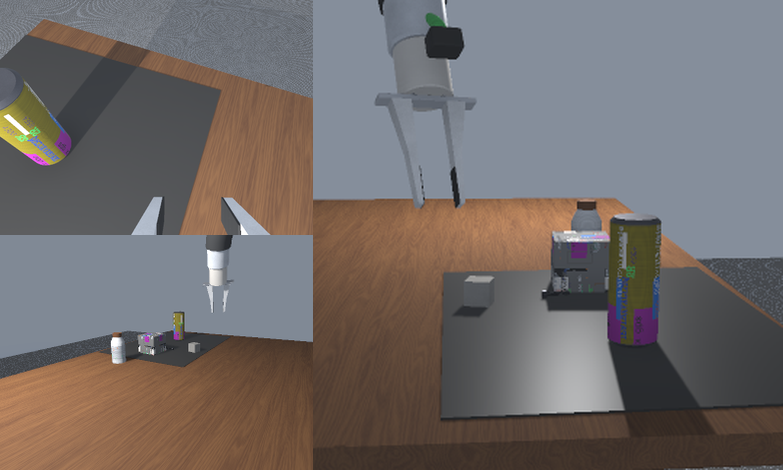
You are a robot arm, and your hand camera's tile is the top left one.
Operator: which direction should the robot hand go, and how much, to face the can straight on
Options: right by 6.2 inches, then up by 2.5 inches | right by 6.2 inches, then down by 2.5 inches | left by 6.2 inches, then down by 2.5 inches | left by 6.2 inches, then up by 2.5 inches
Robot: left by 6.2 inches, then up by 2.5 inches
